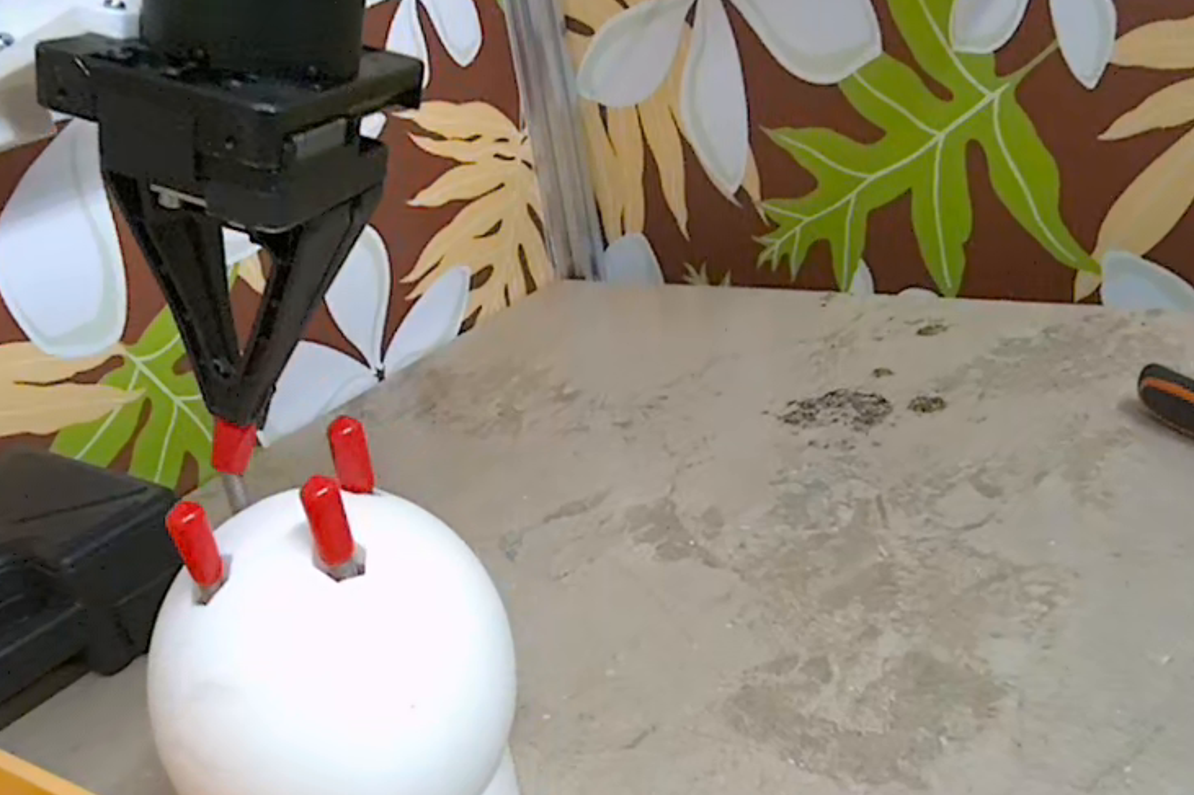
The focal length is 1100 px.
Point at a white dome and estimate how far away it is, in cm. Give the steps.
Location: (329, 725)
Endpoints: (172, 786), (501, 603)
Size in pixels = sqrt((501 - 172)**2 + (786 - 603)**2) = 376 px
Real size ~ 11.2 cm
Depth = focal length * real size / size in pixels = 1100 * 11.2 / 376 = 32.8 cm
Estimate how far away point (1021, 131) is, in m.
0.679
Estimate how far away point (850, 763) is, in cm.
36.4
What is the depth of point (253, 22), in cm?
26.3
